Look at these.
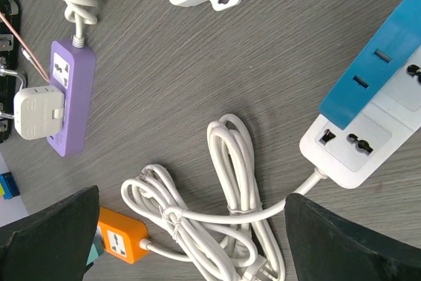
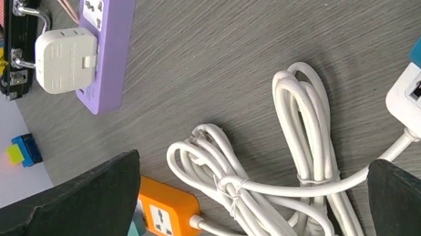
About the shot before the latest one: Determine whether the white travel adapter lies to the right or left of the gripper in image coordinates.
Left.
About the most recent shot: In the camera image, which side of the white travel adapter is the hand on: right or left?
Right.
